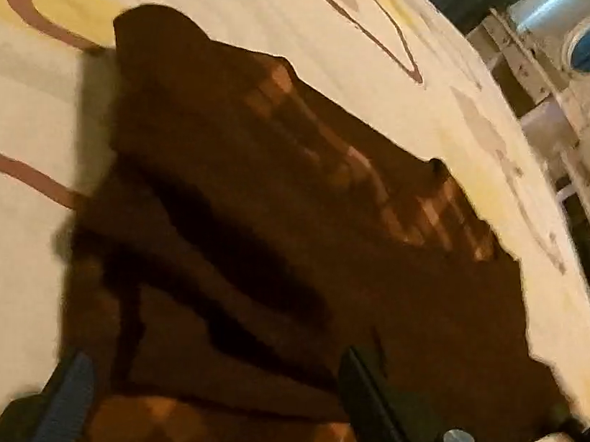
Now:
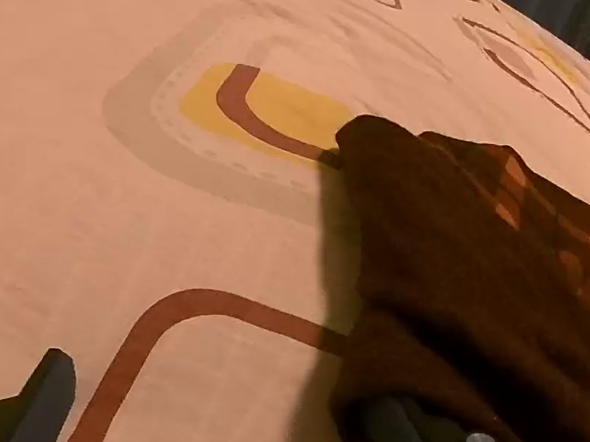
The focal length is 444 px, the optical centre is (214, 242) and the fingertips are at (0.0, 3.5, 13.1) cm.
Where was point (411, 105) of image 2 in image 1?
[194, 12]
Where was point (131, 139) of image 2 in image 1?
out of view
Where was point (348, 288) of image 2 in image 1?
[78, 148]
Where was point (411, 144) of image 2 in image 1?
[172, 37]
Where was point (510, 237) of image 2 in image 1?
[252, 125]
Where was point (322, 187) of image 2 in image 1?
[74, 70]
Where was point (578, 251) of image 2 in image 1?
[323, 153]
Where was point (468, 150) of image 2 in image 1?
[234, 54]
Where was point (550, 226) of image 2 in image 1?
[303, 128]
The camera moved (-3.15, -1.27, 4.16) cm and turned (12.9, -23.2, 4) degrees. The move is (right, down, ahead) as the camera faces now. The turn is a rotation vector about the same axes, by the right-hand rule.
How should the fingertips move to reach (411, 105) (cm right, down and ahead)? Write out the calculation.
Match in image 1: (194, 12)
Lens distortion: too large to triangulate
Depth by eye ≈ 26.1 cm
Right of the camera ≈ 13.0 cm
Down from the camera ≈ -9.1 cm
From the fingertips = (right, down, depth) − fingertips = (13.0, -9.1, 26.1) − (0.0, 3.5, 13.1) = (13.0, -12.6, 13.0) cm
Would the fingertips close on that exact spot? no
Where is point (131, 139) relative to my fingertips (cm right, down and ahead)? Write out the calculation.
Match in image 1: out of view, so can't triangulate
Depth by eye ≈ 17.6 cm
Right of the camera ≈ -3.4 cm
Down from the camera ≈ -4.2 cm
From the fingertips = (right, down, depth) − fingertips = (-3.4, -4.2, 17.6) − (0.0, 3.5, 13.1) = (-3.4, -7.7, 4.5) cm
Would the fingertips close on that exact spot? no
